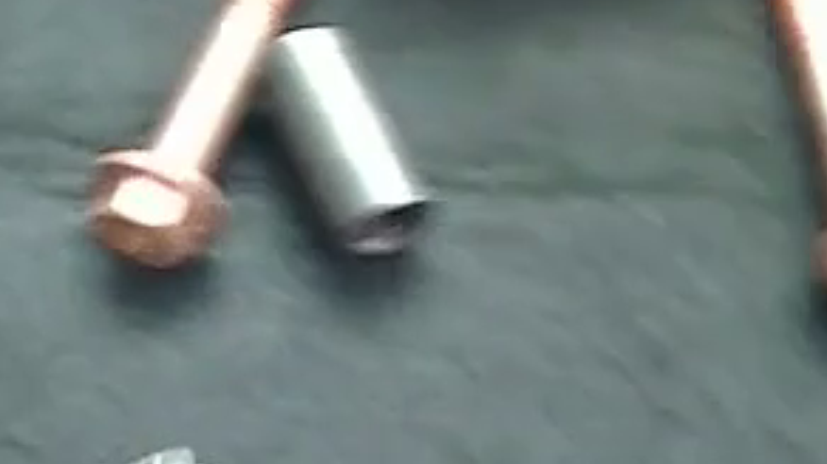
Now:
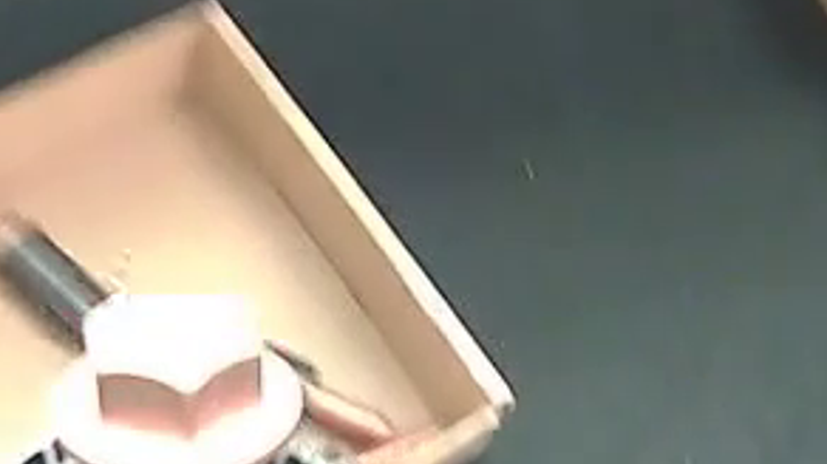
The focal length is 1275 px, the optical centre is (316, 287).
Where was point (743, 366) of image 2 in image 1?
out of view
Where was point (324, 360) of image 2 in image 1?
out of view
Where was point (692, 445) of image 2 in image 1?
out of view
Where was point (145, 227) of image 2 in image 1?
out of view
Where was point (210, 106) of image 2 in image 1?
out of view
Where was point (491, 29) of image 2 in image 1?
out of view
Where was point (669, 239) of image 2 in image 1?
out of view
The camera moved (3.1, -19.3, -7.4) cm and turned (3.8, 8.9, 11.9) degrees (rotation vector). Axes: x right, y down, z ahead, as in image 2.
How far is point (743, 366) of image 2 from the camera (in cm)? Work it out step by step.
Same point in image 1: out of view, so can't triangulate
Estimated depth: about 41.9 cm
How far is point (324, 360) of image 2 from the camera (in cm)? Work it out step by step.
Same point in image 1: out of view, so can't triangulate
Estimated depth: about 42.1 cm
